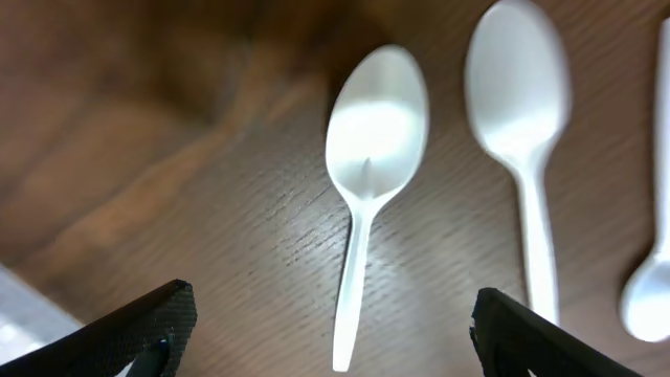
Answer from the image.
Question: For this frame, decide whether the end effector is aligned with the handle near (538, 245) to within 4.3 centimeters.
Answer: no

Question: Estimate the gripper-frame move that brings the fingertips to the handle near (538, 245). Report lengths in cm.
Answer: right 10 centimeters, then down 2 centimeters, then forward 7 centimeters

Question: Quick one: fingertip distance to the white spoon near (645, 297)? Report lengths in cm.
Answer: approximately 18 centimeters

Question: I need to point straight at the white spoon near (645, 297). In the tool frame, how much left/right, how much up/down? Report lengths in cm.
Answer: right 16 centimeters, then down 5 centimeters

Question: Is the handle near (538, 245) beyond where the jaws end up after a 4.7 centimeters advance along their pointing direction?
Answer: yes

